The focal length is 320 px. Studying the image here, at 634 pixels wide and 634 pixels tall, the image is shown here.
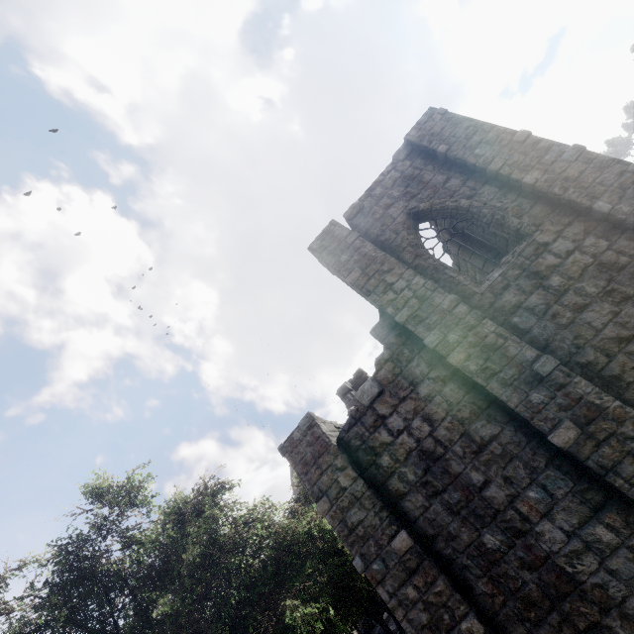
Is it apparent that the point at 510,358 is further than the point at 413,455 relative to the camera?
No

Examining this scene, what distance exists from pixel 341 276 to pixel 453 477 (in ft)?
19.9

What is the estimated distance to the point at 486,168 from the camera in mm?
8562

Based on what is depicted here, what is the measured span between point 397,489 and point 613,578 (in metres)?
3.76

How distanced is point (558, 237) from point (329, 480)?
316 inches

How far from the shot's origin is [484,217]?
28.3ft

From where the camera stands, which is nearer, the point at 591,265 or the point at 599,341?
the point at 599,341

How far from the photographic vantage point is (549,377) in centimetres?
641

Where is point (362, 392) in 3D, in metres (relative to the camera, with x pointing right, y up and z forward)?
(1.18, -1.99, 8.32)

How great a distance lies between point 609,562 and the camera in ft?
18.1

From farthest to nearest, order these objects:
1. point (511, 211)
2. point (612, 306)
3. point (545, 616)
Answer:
point (511, 211), point (612, 306), point (545, 616)

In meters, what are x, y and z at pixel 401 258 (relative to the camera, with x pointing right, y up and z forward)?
(2.45, 1.71, 9.18)

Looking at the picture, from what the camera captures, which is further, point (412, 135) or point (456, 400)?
point (412, 135)

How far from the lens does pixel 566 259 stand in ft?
23.9

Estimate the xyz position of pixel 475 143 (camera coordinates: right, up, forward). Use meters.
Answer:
(4.48, 4.93, 8.98)

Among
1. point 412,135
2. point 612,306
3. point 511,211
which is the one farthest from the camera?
point 412,135

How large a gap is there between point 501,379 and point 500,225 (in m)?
4.21

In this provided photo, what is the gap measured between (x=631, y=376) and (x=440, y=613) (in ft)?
19.2

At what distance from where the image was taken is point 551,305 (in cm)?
709

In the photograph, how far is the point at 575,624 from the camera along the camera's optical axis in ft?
18.0

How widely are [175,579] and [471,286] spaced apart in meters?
11.1

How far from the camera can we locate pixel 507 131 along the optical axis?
866 centimetres

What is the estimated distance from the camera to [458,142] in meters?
9.24
